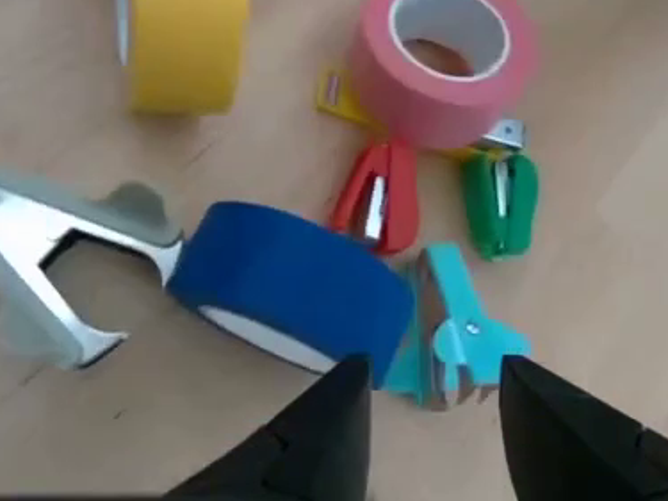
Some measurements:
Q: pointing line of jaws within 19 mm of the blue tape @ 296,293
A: no
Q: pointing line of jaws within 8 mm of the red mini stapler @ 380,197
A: no
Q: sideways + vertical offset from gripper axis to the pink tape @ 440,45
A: 1.0 cm right and 6.4 cm up
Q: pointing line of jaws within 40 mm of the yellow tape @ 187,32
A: no
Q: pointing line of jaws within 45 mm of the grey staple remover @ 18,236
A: no
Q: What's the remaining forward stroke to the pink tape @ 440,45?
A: approximately 14.8 cm
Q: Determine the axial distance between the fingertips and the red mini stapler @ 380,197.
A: approximately 9.7 cm
